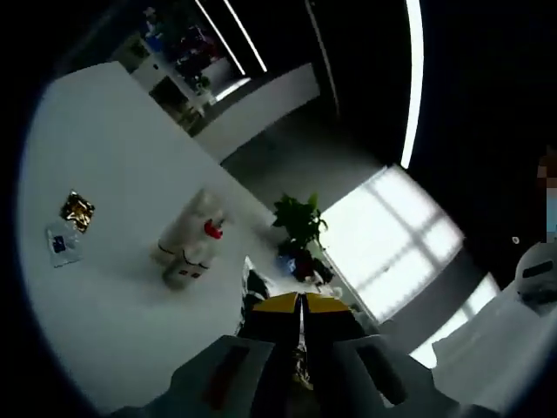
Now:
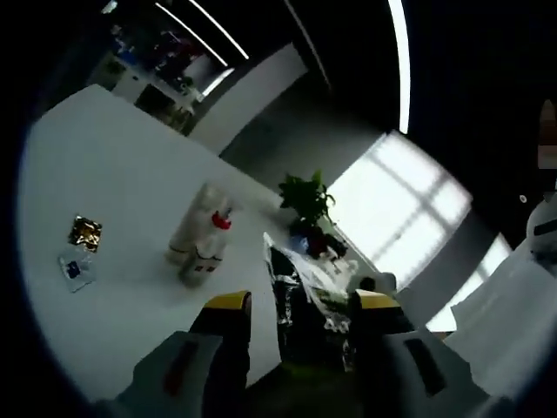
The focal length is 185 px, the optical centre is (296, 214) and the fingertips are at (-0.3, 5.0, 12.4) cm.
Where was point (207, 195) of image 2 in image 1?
[203, 201]
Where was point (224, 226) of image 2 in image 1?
[215, 235]
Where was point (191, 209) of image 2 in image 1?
[184, 212]
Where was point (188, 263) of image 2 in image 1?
[173, 265]
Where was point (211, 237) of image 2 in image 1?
[200, 244]
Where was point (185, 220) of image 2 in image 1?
[177, 223]
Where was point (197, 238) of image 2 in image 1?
[187, 242]
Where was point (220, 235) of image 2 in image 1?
[210, 244]
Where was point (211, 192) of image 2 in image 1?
[208, 199]
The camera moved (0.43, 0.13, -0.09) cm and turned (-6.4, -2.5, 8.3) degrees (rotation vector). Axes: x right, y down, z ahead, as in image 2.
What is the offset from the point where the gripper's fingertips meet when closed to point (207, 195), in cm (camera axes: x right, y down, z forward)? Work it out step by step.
In image 1: (203, 201)
Lens distortion: small
Without the rotation = (203, 201) rotated by (6.4, 2.5, -8.3) degrees = (210, 193)
Shift in x = 210 - 207 = 3 px, too small to triangulate
Depth ≈ 26.5 cm
Right of the camera ≈ -13.9 cm
Down from the camera ≈ -2.9 cm
From the fingertips = (right, down, depth) - fingertips = (-13.9, -2.9, 26.5) - (-0.3, 5.0, 12.4) = (-13.6, -7.9, 14.1) cm
Between the fingers? no
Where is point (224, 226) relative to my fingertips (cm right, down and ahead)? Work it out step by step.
In image 1: (215, 235)
Lens distortion: small
Without the rotation = (215, 235) rotated by (6.4, 2.5, -8.3) degrees = (227, 225)
Shift in x = 227 - 224 = 3 px, too small to triangulate
Depth ≈ 32.2 cm
Right of the camera ≈ -13.3 cm
Down from the camera ≈ 2.3 cm
From the fingertips = (right, down, depth) - fingertips = (-13.3, 2.3, 32.2) - (-0.3, 5.0, 12.4) = (-13.0, -2.7, 19.8) cm
Between the fingers? no
